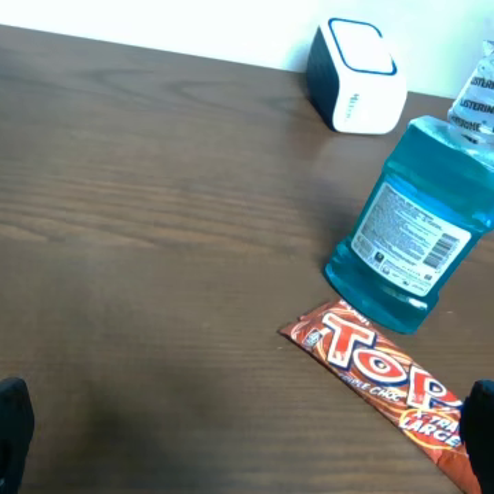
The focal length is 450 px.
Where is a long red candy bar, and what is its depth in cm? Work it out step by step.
Pixel: (334, 334)
Edges: (379, 411), (419, 365)
Size in the image = sqrt((419 - 379)^2 + (411 - 365)^2) = 61 px
Physical size ≈ 3.7 cm
Distance from the camera = focal length * physical size / size in the image = 450 * 3.7 / 61 = 27.3 cm
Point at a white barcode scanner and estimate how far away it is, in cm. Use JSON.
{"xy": [356, 80], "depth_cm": 46.6}
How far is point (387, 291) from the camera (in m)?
0.290
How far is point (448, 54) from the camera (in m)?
0.619
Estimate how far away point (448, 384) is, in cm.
28.9
